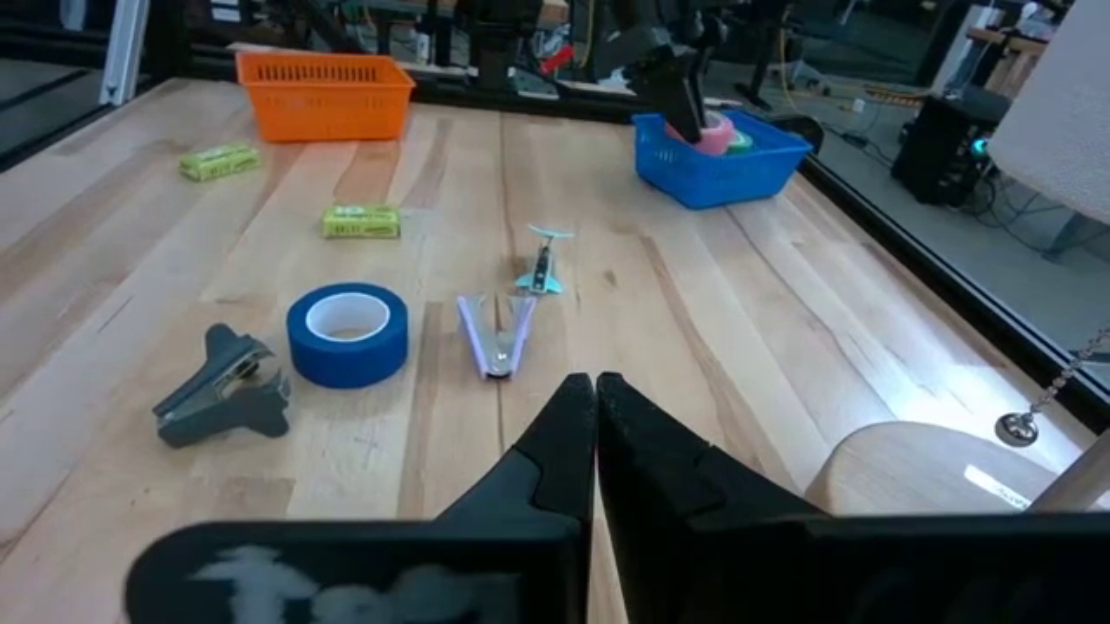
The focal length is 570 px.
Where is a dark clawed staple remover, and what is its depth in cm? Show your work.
Position in the image: (221, 390)
Endpoints: (213, 325), (225, 430)
Apparent span = √((225 − 213)² + (430 − 325)²) = 106 px
Actual span ≈ 5.0 cm
Depth = focal length × actual span ÷ apparent span = 570 × 5.0 ÷ 106 = 26.9 cm
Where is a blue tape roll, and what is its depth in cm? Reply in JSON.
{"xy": [347, 333], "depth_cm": 29.4}
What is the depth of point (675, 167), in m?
0.524
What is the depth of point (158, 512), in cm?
22.0
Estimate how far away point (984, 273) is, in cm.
238.4
